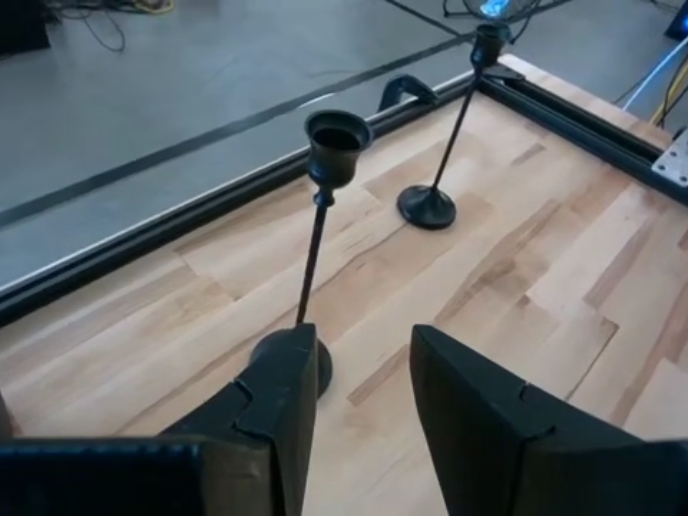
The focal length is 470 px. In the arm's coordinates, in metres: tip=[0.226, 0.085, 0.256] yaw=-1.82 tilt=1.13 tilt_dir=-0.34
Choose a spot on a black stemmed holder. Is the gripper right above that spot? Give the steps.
Black stemmed holder: at (340, 134)
Where the gripper would land: below the image
Gap right in the image ≈ 0.003 m
Gap up in the image ≈ 0.140 m
Image right, in the arm's axes = (cos(yaw), sin(yaw)) = (cos(-1.82), sin(-1.82)) = (-0.247, -0.969)
Image up, in the arm's axes = (-sin(yaw), cos(yaw)) = (0.969, -0.247)
Move = gap right · image right + gap up · image up = 0.003 · (-0.247, -0.969) + 0.140 · (0.969, -0.247) = (0.135, -0.037) m
New position = tip + move = (0.226, 0.085) + (0.135, -0.037) = (0.361, 0.048) m
Length of the move = √(0.135² + (-0.037)²) = 0.140 m
Lined up (within 0.02 m)? 0.140 ≥ 0.02, so no
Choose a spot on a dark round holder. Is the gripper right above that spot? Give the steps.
Dark round holder: at (426, 207)
Where the gripper would land: below the image
Gap right in the image ≈ 0.150 m
Gap up in the image ≈ 0.352 m
Image right, in the arm's axes = (cos(yaw), sin(yaw)) = (cos(-1.82), sin(-1.82)) = (-0.247, -0.969)
Image up, in the arm's axes = (-sin(yaw), cos(yaw)) = (0.969, -0.247)
Move = gap right · image right + gap up · image up = 0.150 · (-0.247, -0.969) + 0.352 · (0.969, -0.247) = (0.304, -0.232) m
New position = tip + move = (0.226, 0.085) + (0.304, -0.232) = (0.530, -0.147) m
Length of the move = √(0.304² + (-0.232)²) = 0.382 m
Lined up (within 0.02 m)? 0.382 ≥ 0.02, so no
